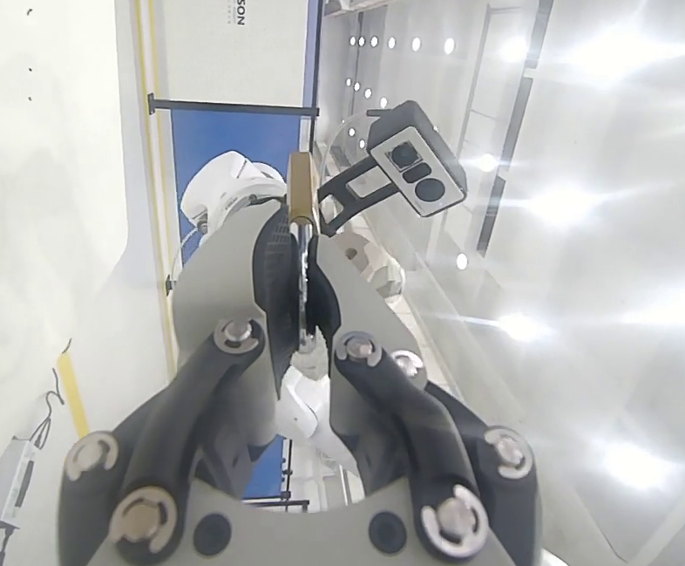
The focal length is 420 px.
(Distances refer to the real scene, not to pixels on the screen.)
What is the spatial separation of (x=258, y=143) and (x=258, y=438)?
304.4 cm

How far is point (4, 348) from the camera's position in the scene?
1.014 ft

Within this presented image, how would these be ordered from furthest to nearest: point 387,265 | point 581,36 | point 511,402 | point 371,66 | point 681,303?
point 371,66, point 511,402, point 581,36, point 681,303, point 387,265

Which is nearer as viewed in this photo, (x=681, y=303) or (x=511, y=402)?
(x=681, y=303)

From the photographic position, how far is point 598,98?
13.747 feet

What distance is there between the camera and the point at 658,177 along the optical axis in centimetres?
386.2

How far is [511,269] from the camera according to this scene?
5.430 m

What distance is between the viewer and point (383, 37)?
6.643 metres

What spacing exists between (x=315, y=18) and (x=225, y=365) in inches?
117.64

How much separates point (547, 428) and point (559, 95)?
3.826 m

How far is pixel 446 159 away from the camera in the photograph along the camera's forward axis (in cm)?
25.5

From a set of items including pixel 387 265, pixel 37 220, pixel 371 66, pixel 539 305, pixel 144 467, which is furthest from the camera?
pixel 371 66

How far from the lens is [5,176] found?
28.6 cm

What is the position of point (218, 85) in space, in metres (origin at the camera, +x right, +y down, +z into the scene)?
(-0.829, -1.322, 2.635)

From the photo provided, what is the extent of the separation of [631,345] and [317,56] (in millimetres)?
4029

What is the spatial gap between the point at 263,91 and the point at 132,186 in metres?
1.076

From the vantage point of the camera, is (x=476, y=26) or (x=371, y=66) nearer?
(x=476, y=26)

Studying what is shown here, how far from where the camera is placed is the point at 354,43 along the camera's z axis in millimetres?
6598

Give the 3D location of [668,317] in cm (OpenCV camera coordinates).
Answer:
(302.5, 31.8, 397.7)

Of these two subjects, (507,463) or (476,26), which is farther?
(476,26)

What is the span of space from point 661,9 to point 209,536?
5.178 metres

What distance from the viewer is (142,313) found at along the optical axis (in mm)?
2863

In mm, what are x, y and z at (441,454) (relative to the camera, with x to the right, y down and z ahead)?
(17, 30, 75)
